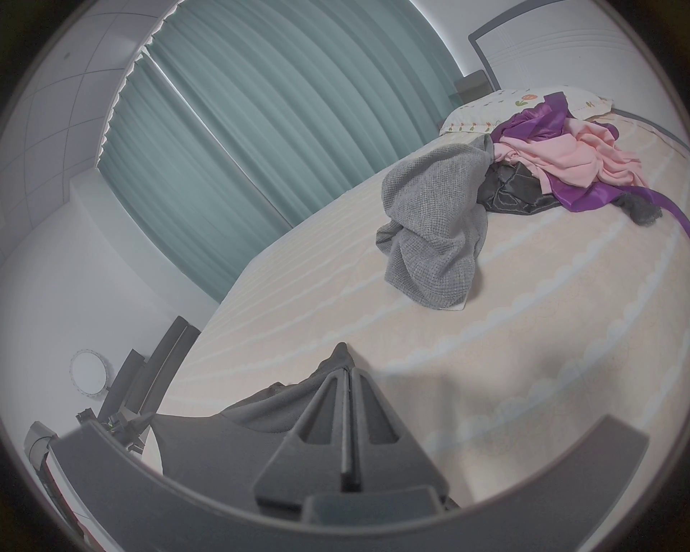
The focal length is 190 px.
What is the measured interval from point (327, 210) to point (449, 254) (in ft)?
2.820

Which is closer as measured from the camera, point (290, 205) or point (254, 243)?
point (290, 205)

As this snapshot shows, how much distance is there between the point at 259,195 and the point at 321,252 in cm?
119.1

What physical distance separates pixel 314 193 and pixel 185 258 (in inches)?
72.86

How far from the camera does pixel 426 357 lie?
159 millimetres

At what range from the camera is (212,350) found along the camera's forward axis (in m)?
0.514

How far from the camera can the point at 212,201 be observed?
1.403 meters

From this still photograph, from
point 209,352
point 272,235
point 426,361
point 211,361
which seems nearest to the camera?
point 426,361

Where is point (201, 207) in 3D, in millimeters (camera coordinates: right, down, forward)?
(-1365, -657, 1443)

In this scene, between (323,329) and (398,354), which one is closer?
(398,354)

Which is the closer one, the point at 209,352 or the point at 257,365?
the point at 257,365

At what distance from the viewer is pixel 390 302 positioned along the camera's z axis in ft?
0.773

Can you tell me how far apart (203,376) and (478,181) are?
766 millimetres

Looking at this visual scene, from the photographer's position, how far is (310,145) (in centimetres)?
111.1

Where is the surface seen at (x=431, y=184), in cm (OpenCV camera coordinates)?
(9.9, -10.4, 18.8)

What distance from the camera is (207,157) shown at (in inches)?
45.23

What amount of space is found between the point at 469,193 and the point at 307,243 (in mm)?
579

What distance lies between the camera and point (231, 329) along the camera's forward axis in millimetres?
534

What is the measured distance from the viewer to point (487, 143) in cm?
21.6

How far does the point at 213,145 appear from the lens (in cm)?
108.9

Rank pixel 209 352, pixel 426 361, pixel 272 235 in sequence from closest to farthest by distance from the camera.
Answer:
pixel 426 361 → pixel 209 352 → pixel 272 235

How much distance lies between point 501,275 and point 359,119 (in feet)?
4.320

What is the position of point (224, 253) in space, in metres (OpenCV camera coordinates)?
(-1.272, -0.240, 1.764)
